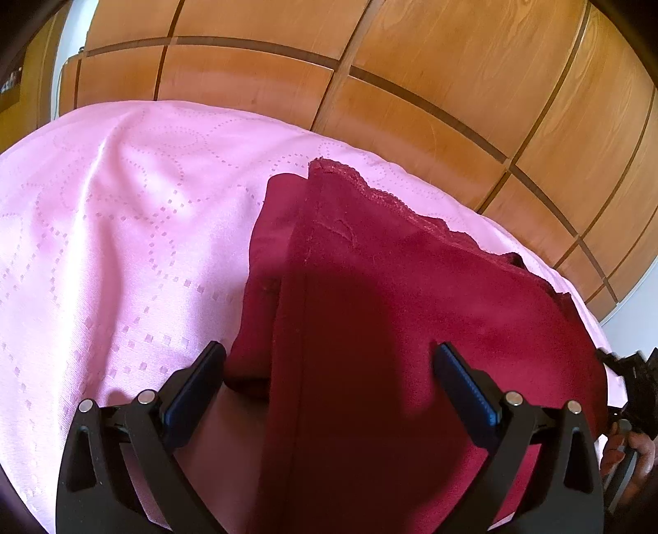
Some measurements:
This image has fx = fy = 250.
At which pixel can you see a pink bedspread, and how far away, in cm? [115, 230], 11 centimeters
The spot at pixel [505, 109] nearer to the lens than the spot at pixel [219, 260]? No.
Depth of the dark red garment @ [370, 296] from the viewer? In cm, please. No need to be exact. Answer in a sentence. It's roughly 12 centimeters from the lens.
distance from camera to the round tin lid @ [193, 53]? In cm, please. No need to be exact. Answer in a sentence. I can't see the round tin lid here.
